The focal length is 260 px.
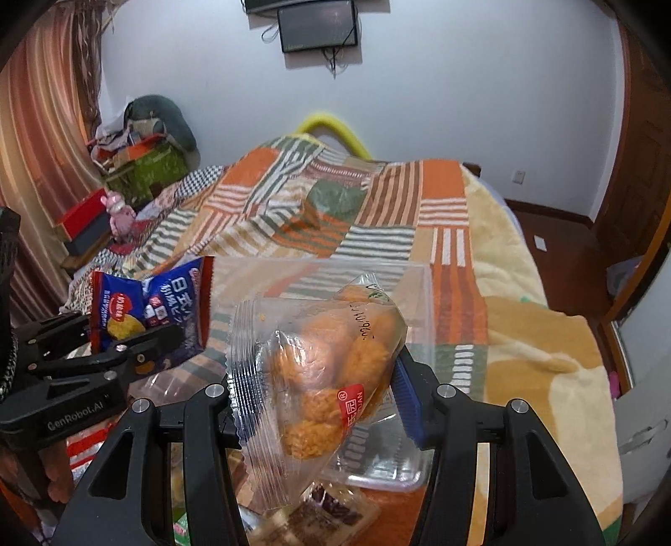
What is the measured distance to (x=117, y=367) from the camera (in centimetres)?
9.0

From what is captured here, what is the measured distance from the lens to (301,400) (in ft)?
0.254

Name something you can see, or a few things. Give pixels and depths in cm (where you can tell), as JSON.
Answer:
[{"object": "brown-filled clear packet", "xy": [323, 507]}, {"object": "blue packet", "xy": [146, 306], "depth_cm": 13.2}, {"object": "clear plastic bin", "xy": [424, 318]}]

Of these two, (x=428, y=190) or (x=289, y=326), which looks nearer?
(x=289, y=326)

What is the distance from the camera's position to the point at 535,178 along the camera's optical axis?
3.944ft

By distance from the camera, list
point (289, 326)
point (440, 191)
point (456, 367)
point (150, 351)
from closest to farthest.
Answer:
point (289, 326) → point (150, 351) → point (456, 367) → point (440, 191)

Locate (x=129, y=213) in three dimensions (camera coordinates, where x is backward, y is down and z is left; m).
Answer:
(-0.835, -0.275, 0.835)

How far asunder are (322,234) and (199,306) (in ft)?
1.065

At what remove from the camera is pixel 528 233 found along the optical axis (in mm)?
1204

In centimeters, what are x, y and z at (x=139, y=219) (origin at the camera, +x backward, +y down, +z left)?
(-86.4, -24.9, 78.9)

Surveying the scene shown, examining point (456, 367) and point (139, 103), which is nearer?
point (456, 367)

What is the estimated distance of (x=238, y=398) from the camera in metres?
0.071

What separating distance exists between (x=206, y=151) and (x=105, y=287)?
173.9 centimetres

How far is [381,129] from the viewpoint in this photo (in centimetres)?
125.8

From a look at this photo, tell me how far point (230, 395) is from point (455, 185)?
0.578m

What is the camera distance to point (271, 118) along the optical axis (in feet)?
4.214

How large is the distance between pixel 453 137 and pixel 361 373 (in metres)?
1.557

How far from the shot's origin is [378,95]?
111.7 centimetres
